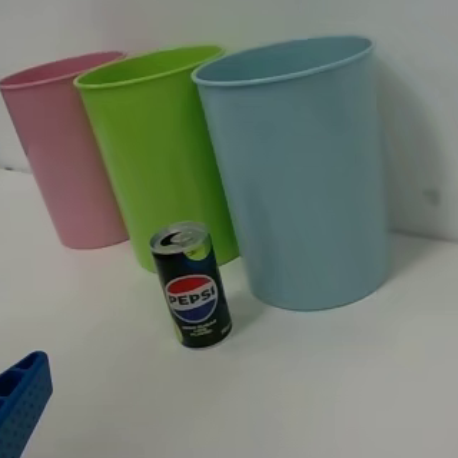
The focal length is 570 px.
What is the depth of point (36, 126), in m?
0.659
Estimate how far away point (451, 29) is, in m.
0.490
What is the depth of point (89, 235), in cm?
72.7
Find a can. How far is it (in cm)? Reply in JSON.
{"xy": [186, 266], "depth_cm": 46.7}
